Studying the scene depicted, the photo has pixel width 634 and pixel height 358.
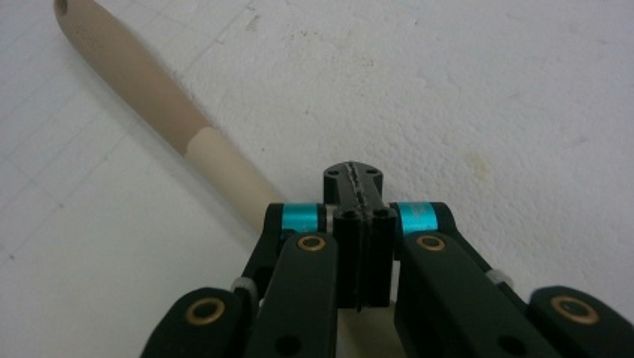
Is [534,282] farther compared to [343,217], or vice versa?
[534,282]

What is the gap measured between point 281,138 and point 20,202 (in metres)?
0.107

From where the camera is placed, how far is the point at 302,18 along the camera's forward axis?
0.493ft

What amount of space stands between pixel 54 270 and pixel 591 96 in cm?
20.5

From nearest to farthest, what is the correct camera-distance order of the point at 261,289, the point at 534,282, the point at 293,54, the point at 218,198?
the point at 261,289 → the point at 534,282 → the point at 218,198 → the point at 293,54

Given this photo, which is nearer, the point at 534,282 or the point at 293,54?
the point at 534,282

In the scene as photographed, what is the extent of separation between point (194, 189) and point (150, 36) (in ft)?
0.290

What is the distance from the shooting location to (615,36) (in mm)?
128

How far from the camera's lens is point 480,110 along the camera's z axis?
0.399 ft

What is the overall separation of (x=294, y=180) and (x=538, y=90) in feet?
0.321

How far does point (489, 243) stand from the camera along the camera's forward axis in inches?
4.06

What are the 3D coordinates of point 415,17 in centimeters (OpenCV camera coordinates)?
(4.4, -7.1, 14.3)

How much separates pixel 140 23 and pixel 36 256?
116 mm

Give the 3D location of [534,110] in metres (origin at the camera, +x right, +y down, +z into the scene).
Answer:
(0.080, -0.025, 0.119)

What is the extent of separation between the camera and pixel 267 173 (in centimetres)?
12.1

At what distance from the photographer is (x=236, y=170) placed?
0.119 meters

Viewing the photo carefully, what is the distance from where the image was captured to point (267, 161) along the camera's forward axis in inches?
4.85

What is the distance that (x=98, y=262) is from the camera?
0.114 metres

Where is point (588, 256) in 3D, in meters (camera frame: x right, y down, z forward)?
(0.082, 0.024, 0.098)

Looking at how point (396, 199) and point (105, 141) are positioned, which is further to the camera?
point (105, 141)

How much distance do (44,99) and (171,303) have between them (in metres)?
0.118

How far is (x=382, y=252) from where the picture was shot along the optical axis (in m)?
0.077

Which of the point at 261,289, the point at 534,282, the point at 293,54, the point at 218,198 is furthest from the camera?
the point at 293,54
